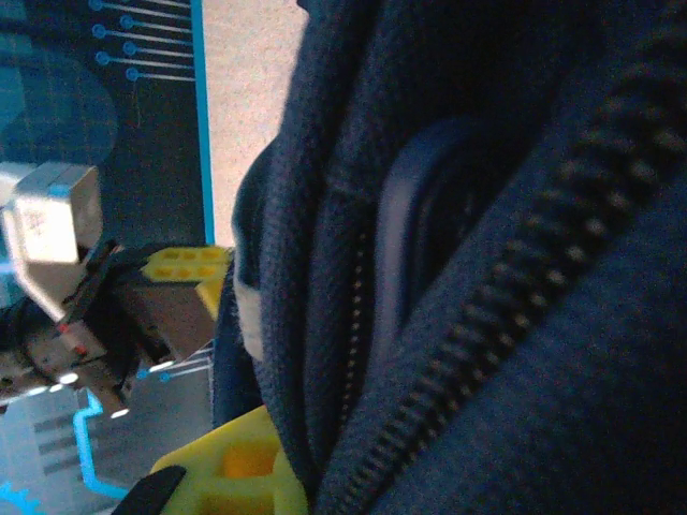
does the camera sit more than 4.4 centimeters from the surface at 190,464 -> yes
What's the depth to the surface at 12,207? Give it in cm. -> The z-distance from the camera to the surface at 12,207 is 19.3 centimeters.
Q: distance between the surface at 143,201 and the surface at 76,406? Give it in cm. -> distance from the surface at 143,201 to the surface at 76,406 is roughly 37.2 centimeters
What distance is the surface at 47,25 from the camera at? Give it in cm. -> The estimated depth of the surface at 47,25 from the camera is 58.7 centimeters.
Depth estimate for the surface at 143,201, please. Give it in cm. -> The surface at 143,201 has a depth from the camera of 71.2 centimeters.
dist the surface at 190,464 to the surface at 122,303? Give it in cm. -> As the crow flies, the surface at 190,464 to the surface at 122,303 is 19.7 centimeters.
